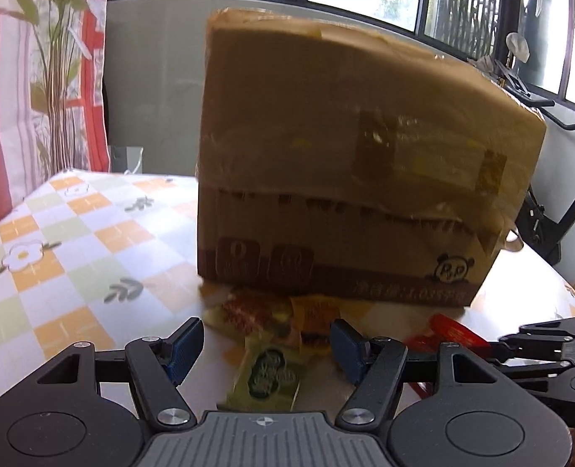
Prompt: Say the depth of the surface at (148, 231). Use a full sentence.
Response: In camera coordinates, the surface at (148, 231) has a depth of 0.338 meters.

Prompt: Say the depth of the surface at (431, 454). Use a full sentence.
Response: In camera coordinates, the surface at (431, 454) has a depth of 0.045 meters.

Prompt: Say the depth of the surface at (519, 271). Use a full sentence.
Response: In camera coordinates, the surface at (519, 271) has a depth of 0.413 meters.

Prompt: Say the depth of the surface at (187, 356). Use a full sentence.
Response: In camera coordinates, the surface at (187, 356) has a depth of 0.109 meters.

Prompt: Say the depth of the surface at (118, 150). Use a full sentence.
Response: In camera coordinates, the surface at (118, 150) has a depth of 1.008 meters.

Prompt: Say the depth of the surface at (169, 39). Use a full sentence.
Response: In camera coordinates, the surface at (169, 39) has a depth of 1.116 meters.

